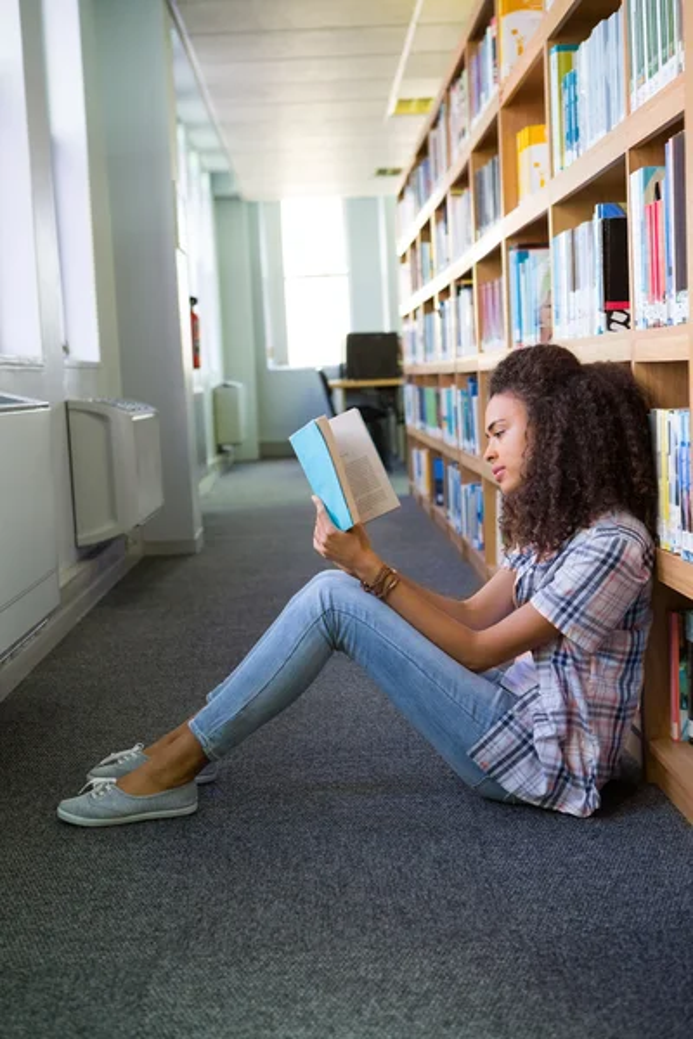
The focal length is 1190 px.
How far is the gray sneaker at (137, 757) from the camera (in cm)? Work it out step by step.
Edge pixels: (87, 774), (217, 771)
True size across the line of sight: about 22.7 cm
Size in pixels = sqrt((217 - 87)^2 + (774 - 771)^2) = 130 px
Depth = focal length * true size / size in pixels = 1190 * 22.7 / 130 = 207.8 cm
